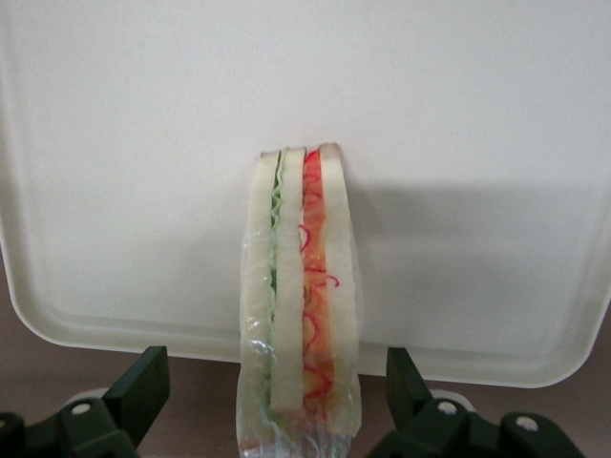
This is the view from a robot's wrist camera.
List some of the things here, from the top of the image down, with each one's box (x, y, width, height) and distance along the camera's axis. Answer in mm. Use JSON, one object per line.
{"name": "white plastic tray", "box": [0, 0, 611, 386], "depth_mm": 209}
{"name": "wrapped sandwich", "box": [237, 144, 124, 314], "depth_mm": 141}

